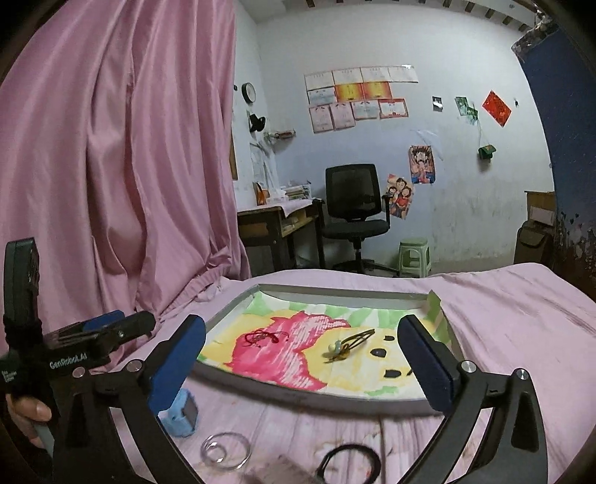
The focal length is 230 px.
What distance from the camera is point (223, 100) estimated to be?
1.063 metres

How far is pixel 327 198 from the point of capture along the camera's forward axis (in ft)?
6.068

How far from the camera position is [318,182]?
2.055 m

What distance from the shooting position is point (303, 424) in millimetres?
168

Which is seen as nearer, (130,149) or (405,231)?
(130,149)

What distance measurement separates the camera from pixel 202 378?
0.746 ft

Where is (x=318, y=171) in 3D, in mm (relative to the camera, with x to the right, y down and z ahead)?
(187, -642, 2034)

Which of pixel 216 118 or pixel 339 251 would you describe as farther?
pixel 339 251

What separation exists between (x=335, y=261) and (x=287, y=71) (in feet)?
6.581

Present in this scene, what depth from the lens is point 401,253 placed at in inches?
69.73

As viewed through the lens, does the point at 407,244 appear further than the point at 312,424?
Yes

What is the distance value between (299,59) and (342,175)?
1.392m

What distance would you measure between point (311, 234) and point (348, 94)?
1407 millimetres

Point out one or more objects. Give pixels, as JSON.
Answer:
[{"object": "red cord", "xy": [263, 334]}, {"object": "beaded band", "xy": [343, 347]}]

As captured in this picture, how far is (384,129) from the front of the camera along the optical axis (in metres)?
1.798

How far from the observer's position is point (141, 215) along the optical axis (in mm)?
497

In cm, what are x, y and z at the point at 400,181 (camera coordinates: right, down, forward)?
(91.1, -54.6, 186.3)

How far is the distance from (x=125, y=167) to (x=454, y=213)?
7.604 feet
